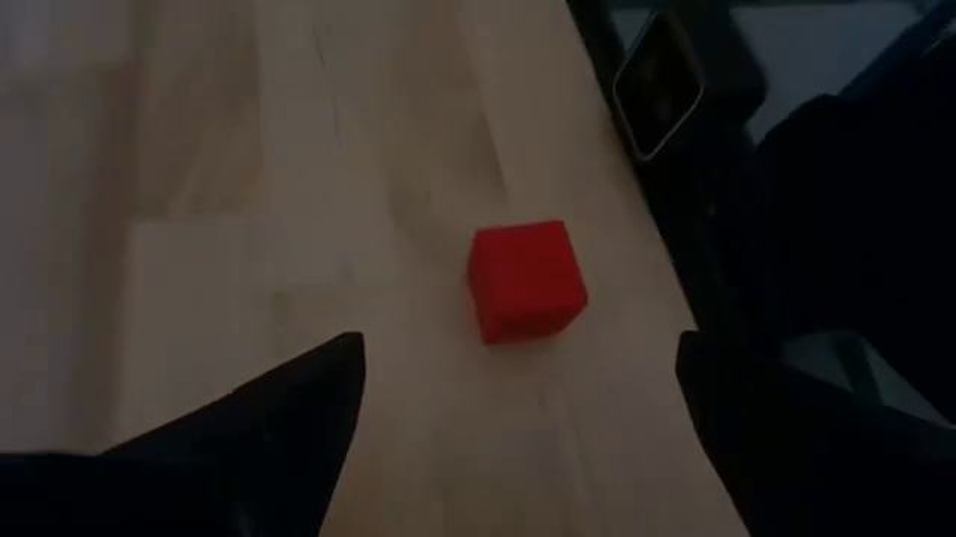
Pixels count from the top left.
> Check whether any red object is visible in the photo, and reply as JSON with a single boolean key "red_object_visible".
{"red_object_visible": true}
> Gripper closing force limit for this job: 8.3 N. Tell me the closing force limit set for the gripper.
8.3 N
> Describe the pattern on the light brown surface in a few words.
wood planks in varied shades
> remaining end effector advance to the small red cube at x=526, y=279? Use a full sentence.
Along the tool axis, the small red cube at x=526, y=279 sits beyond the tool tip by 4.2 cm.
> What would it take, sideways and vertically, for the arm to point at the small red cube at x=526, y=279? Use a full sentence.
The end effector points straight at the small red cube at x=526, y=279 after shifting 0.3 cm right and 0.3 cm up.
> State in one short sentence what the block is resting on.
The block is resting on a wooden surface.
